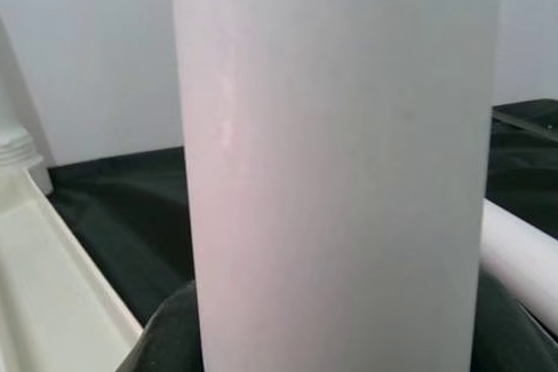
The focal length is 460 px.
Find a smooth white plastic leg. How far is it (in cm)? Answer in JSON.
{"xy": [337, 85], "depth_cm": 5.0}
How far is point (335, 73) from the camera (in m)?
0.05
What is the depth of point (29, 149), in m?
0.46
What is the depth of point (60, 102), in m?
0.46
